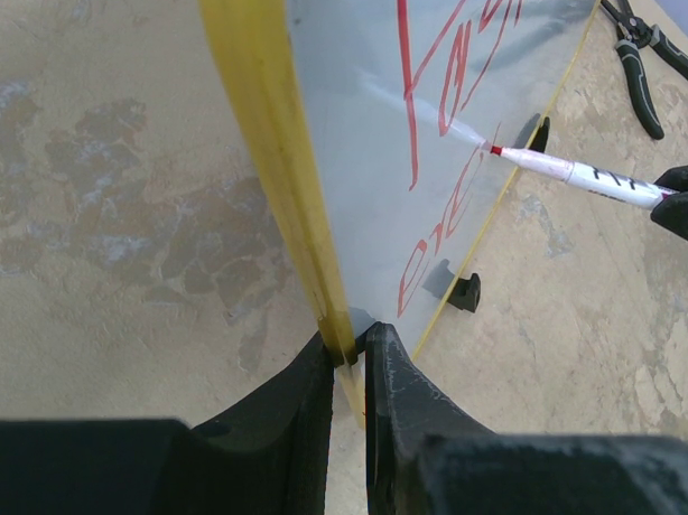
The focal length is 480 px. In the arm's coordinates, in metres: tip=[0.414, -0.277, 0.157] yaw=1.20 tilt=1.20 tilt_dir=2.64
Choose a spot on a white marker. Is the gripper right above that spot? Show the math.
White marker: pixel (583, 176)
Going straight down, the gripper lands at: (358, 332)
Error right in the image ≈ 0.093 m
Error up in the image ≈ 0.068 m
Image right, in the arm's axes = (cos(yaw), sin(yaw)) = (cos(1.20), sin(1.20)) = (0.362, 0.932)
Image up, in the arm's axes = (-sin(yaw), cos(yaw)) = (-0.932, 0.362)
Move = error right × image right + error up × image up = 0.093 × (0.362, 0.932) + 0.068 × (-0.932, 0.362) = (-0.030, 0.111) m
Goal = tip + move = (0.414, -0.277) + (-0.030, 0.111) = (0.384, -0.166) m
Distance to move = √((-0.030)² + 0.111²) = 0.115 m
Lined up (within 0.02 m)? 0.115 ≥ 0.02, so no
